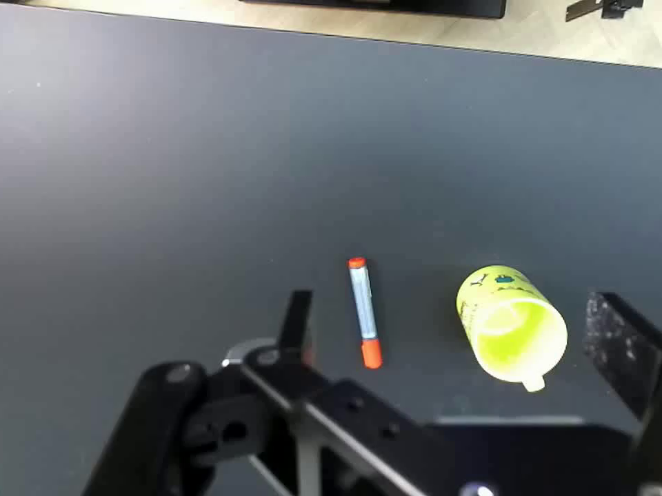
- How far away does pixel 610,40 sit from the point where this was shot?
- 115.0 cm
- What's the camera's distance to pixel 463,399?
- 58.7 cm
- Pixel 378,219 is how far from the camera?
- 53.1 cm
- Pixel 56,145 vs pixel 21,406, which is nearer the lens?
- Pixel 56,145
